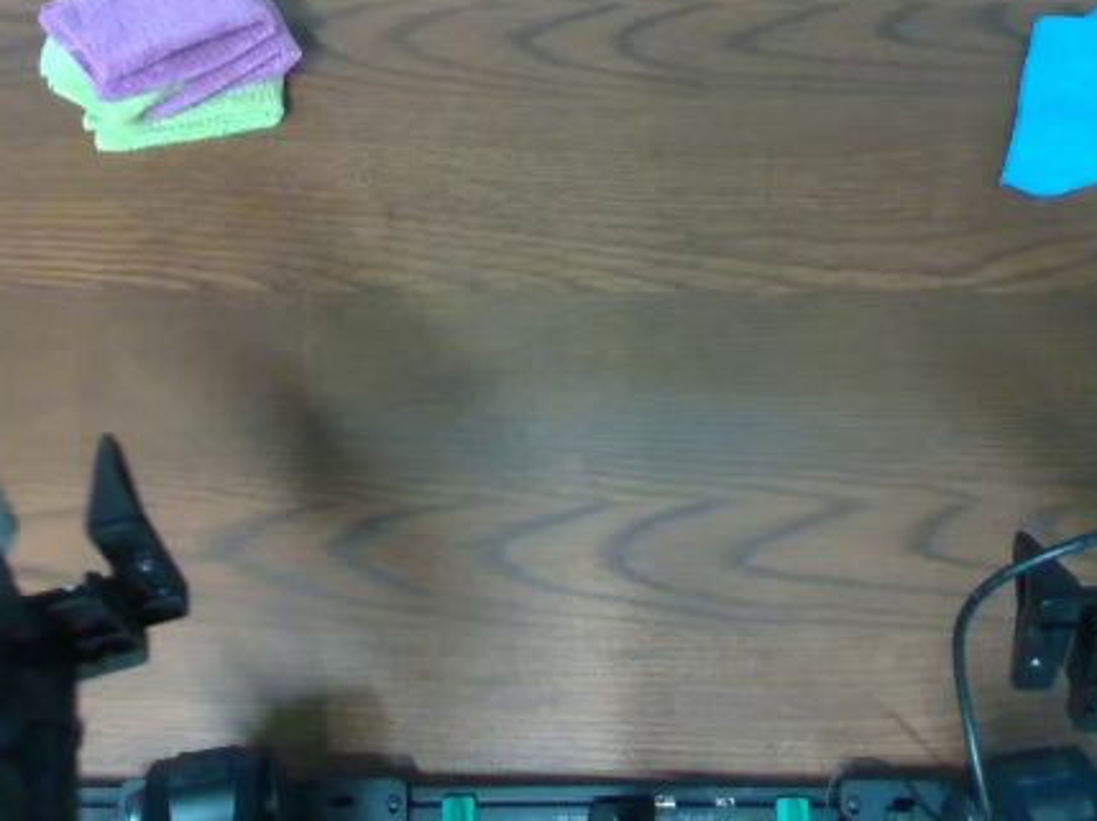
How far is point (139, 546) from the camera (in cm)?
48.5
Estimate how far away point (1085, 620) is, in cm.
52.1
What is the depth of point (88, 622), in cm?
47.0
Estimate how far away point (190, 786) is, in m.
0.686
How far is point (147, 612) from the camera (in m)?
0.516
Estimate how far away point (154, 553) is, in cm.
49.1
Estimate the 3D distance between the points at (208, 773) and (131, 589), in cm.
24.5
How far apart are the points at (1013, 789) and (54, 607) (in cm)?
53.8
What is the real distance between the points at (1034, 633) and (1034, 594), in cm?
1.9
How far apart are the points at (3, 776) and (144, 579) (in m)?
0.115
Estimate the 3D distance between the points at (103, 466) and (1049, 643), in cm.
43.5
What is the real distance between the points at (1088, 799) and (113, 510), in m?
0.560
